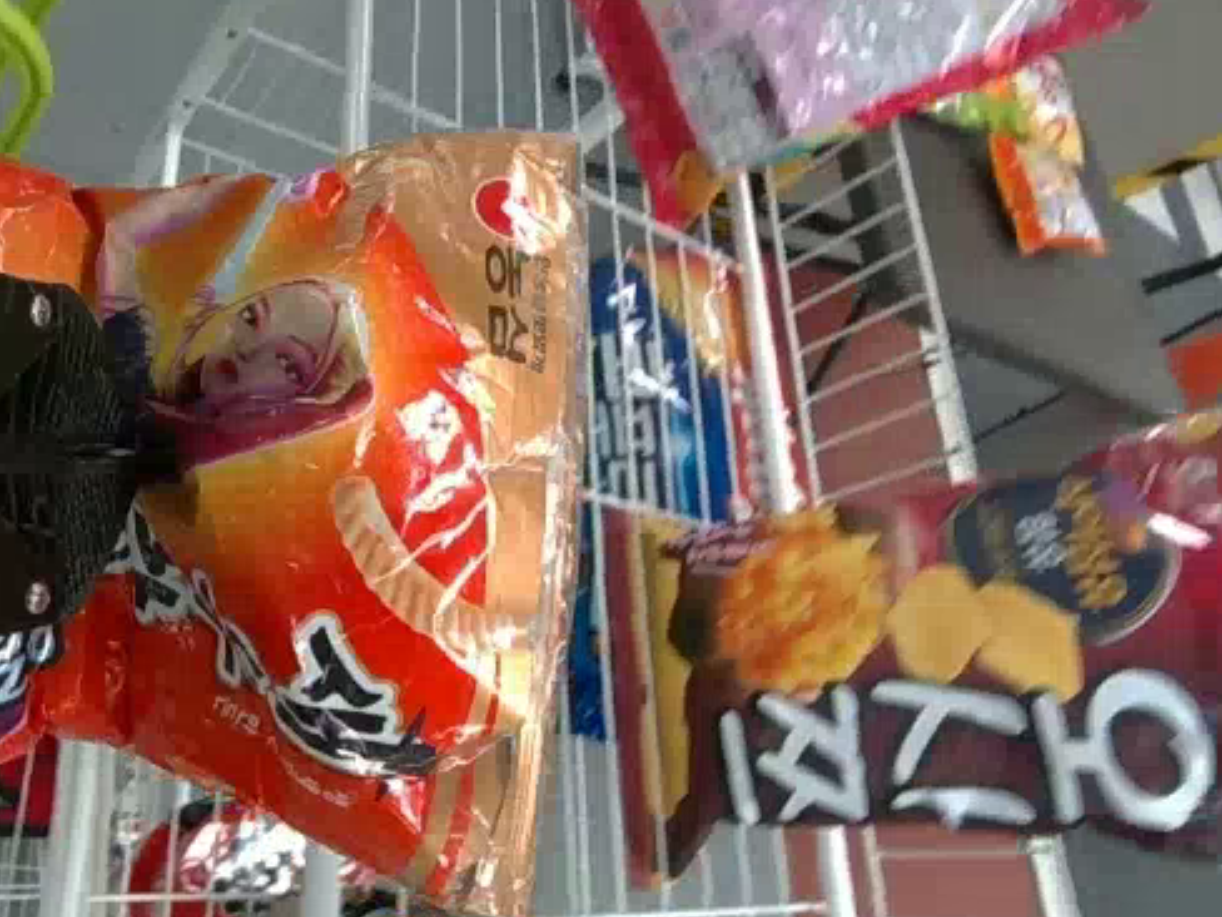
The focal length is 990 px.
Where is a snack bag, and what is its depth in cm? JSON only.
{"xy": [1010, 655], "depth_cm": 33.4}
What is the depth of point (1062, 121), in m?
1.36
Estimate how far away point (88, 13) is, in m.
1.57
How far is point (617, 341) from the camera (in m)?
0.53
